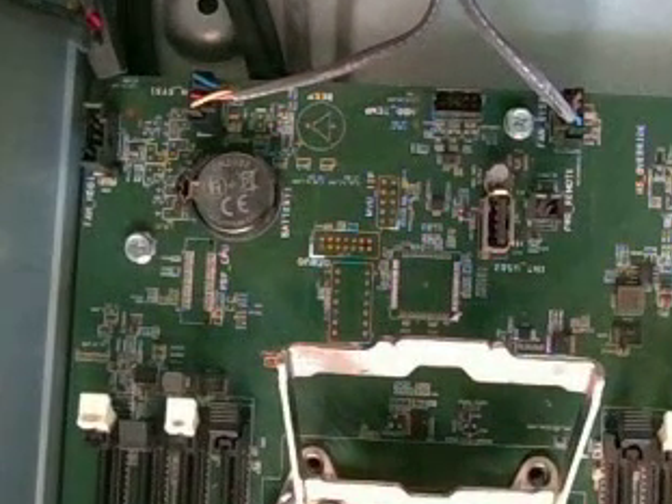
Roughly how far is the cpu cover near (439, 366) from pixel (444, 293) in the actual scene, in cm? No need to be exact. 2 cm
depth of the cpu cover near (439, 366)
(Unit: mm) 210 mm
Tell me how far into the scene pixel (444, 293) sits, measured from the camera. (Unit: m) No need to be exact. 0.21 m
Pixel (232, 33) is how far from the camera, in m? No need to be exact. 0.24 m
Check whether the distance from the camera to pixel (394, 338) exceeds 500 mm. No
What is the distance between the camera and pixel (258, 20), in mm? 235 mm
